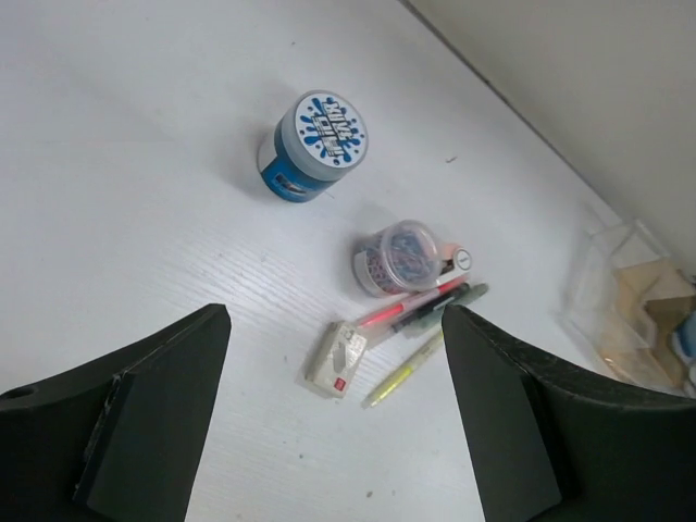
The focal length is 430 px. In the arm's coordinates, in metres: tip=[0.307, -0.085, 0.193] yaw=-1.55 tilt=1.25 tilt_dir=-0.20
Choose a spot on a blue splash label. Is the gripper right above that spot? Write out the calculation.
Blue splash label: pixel (330, 127)
Going straight down, the gripper lands at: (200, 354)
Error right in the picture ≈ 0.057 m
Error up in the picture ≈ 0.157 m
Picture right, in the arm's axes = (cos(yaw), sin(yaw)) = (cos(-1.55), sin(-1.55)) = (0.021, -1.000)
Picture up, in the arm's axes = (-sin(yaw), cos(yaw)) = (1.000, 0.021)
Move = error right × picture right + error up × picture up = 0.057 × (0.021, -1.000) + 0.157 × (1.000, 0.021) = (0.158, -0.054) m
Target = tip + move = (0.307, -0.085) + (0.158, -0.054) = (0.465, -0.139) m
Length of the move = √(0.158² + (-0.054)²) = 0.167 m
Lined up (within 0.02 m)? 0.167 ≥ 0.02, so no
